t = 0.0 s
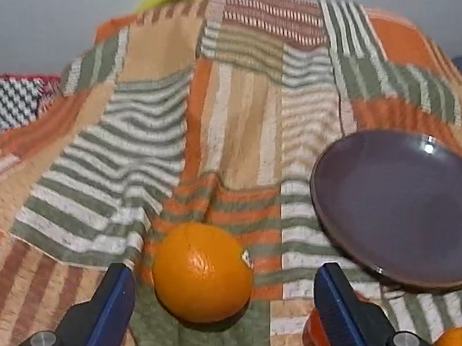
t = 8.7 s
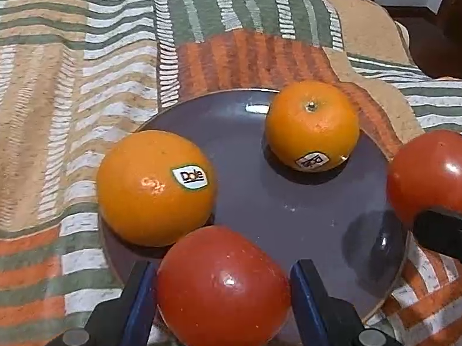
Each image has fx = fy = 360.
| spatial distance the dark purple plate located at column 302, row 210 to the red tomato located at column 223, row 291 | 13.3 cm |
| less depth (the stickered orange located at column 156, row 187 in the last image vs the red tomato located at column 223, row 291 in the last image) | the red tomato |
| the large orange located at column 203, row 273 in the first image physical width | 6.2 cm |
